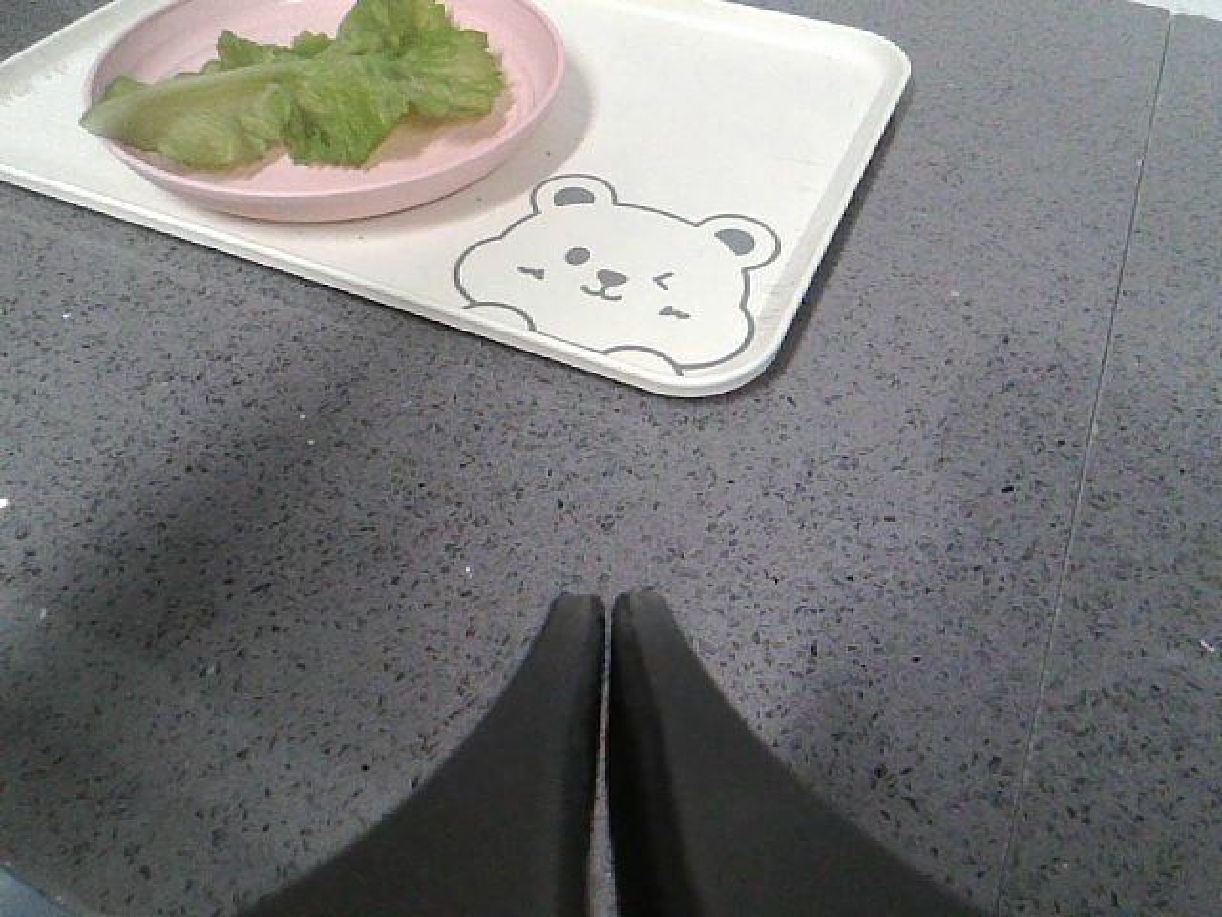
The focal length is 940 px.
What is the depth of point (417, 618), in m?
0.255
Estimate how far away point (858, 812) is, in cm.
22.1
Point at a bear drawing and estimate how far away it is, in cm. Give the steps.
Position in the image: (596, 272)
Opposite edges: (497, 236), (751, 306)
Span in pixels = √((751 − 497)² + (306 − 236)²) = 263 px
Real span ≈ 10.3 cm
Distance from the camera = focal length × real span / span in pixels = 940 × 10.3 / 263 = 36.8 cm
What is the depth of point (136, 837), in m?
0.217
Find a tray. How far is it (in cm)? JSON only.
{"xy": [642, 249], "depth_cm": 36.2}
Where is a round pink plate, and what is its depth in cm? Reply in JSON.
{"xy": [422, 163], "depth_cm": 39.5}
